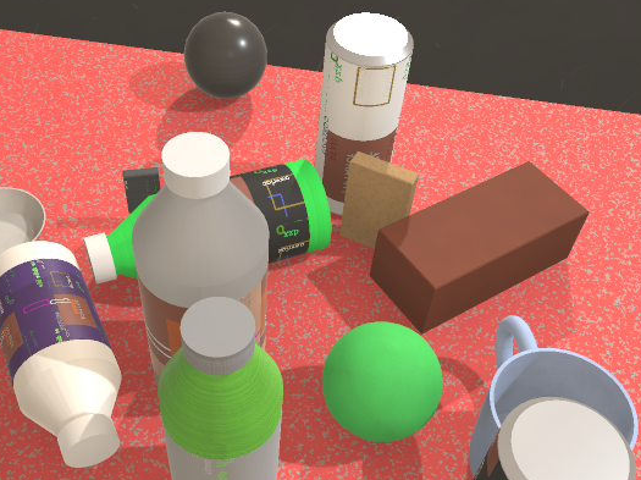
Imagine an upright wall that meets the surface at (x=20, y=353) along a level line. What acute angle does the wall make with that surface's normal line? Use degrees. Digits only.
43
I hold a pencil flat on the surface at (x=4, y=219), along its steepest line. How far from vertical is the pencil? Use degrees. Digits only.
90
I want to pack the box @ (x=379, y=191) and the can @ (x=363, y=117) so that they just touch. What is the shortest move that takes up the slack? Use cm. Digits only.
0.5
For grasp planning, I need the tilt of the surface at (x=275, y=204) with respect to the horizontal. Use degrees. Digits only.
31
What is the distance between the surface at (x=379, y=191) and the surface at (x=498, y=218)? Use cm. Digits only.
7.8
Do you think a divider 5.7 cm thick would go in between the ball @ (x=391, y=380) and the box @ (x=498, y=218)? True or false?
False.
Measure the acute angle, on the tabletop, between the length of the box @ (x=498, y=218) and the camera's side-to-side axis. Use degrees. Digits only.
34
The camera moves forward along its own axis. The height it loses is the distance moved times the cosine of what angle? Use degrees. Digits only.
43
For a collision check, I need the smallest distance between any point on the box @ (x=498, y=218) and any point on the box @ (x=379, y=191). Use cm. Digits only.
0.4
